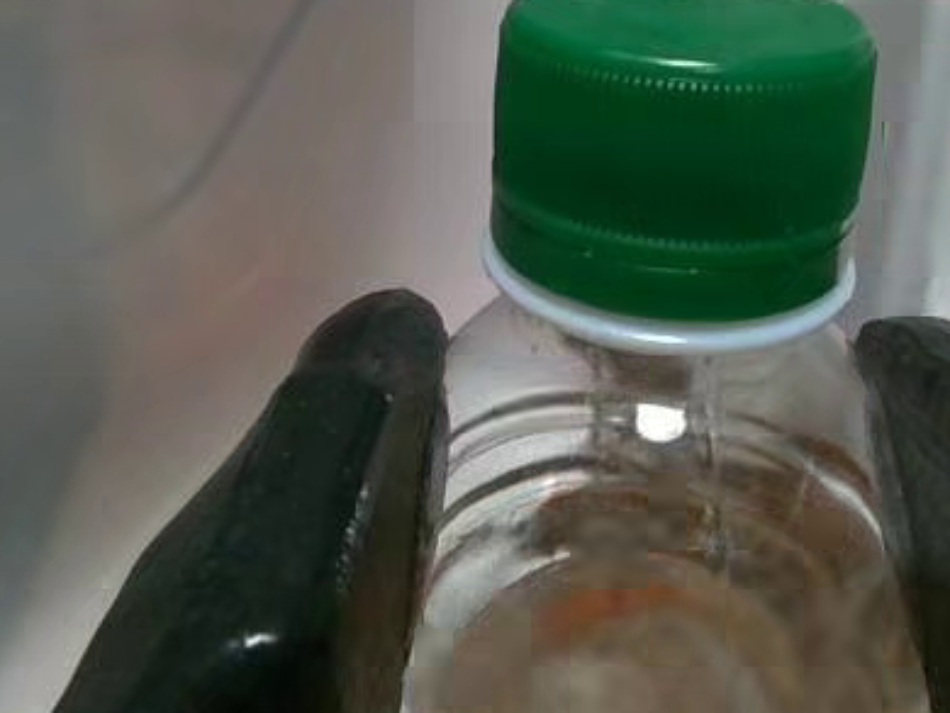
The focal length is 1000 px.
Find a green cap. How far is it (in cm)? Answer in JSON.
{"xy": [685, 137], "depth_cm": 6.7}
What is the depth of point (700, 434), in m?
0.087
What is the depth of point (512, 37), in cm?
7.3
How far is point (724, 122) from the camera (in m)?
0.067
